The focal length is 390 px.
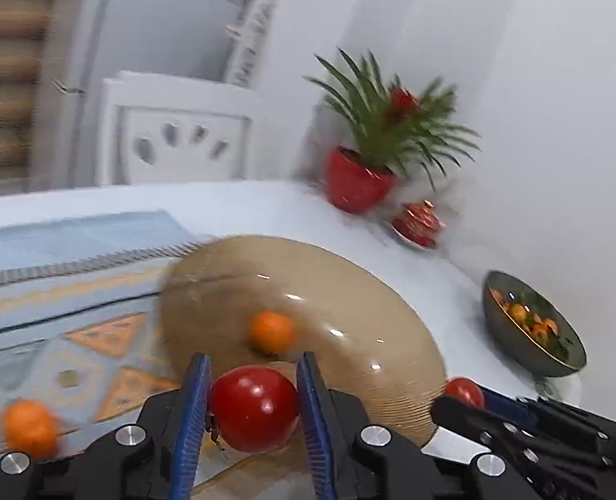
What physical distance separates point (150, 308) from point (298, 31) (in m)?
0.74

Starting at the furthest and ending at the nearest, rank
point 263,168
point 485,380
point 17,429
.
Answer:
point 263,168 → point 485,380 → point 17,429

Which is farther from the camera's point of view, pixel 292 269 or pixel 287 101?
pixel 287 101

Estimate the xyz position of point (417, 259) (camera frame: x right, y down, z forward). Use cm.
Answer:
(23.0, 1.8, 78.6)

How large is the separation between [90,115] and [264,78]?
1.756ft

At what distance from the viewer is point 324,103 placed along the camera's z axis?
0.81 metres

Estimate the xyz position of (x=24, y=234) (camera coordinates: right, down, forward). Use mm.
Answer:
(-334, -23, 369)

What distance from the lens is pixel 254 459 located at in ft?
0.89

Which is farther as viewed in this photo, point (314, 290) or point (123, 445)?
point (314, 290)

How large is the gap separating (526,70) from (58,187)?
1.31 m

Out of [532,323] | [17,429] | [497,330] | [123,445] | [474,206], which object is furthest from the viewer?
[474,206]

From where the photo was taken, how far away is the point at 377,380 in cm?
38.9

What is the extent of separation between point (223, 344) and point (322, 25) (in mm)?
722

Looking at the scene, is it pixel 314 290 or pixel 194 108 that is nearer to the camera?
pixel 314 290

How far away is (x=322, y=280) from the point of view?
0.44m

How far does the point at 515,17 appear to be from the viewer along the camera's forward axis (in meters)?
0.65

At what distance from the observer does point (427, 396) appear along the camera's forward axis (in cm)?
33.0

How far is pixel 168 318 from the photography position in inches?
11.22

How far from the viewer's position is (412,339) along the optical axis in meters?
0.39

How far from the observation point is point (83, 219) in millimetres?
444

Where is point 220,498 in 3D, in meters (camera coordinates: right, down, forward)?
(-0.058, 0.178, 0.230)

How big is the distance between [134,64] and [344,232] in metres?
0.80

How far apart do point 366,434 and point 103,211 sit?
0.51 m
